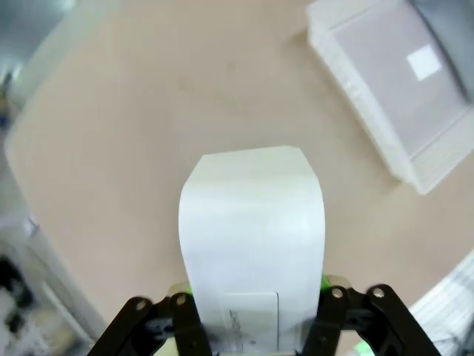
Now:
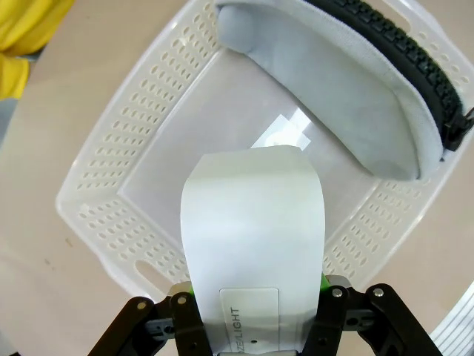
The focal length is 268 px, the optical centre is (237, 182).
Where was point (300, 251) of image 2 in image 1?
moved
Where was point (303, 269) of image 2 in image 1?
moved
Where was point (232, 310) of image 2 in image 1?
moved
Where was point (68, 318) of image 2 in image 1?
[174, 166]
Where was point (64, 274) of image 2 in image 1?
[200, 111]
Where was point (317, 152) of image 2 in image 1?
[440, 78]
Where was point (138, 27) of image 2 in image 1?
out of view
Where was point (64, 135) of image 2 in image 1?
out of view
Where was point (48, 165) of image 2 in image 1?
[226, 12]
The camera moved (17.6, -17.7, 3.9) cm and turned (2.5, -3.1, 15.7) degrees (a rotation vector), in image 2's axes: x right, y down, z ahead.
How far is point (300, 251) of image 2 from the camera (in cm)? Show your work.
In image 1: it moved, so can't triangulate
Depth ≈ 8.0 cm
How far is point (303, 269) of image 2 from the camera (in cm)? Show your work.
In image 1: it moved, so can't triangulate
Depth ≈ 8.2 cm
